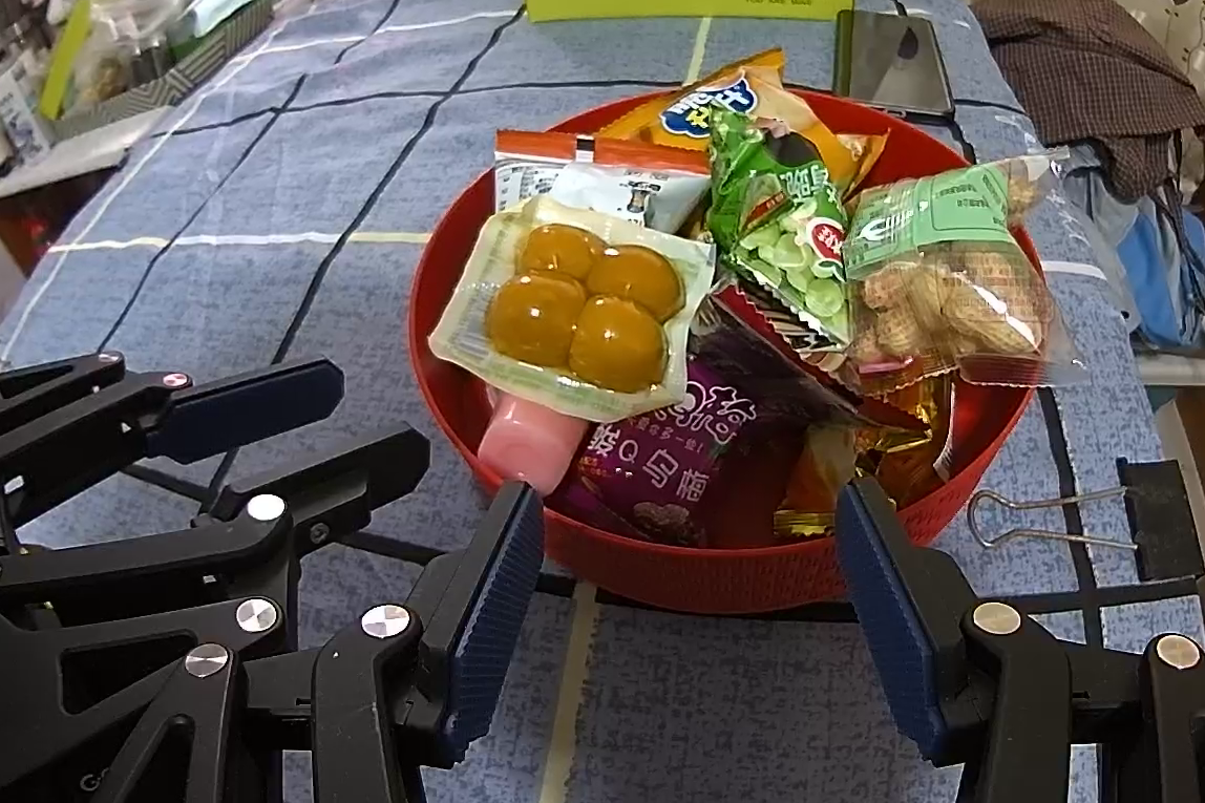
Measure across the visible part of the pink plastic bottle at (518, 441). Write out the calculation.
Physical size: about 2.5 cm
Edges: (486, 429), (571, 461)
Apparent size = sqrt((571 - 486)^2 + (461 - 429)^2) = 91 px
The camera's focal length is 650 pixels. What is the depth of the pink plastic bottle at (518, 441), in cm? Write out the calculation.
Depth = focal length * physical size / apparent size = 650 * 2.5 / 91 = 17.9 cm
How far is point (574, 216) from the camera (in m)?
0.198
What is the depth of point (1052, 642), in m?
0.067
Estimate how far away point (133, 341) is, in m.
0.272
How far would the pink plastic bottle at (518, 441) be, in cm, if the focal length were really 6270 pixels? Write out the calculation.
Depth = focal length * physical size / apparent size = 6270 * 2.5 / 91 = 172.3 cm
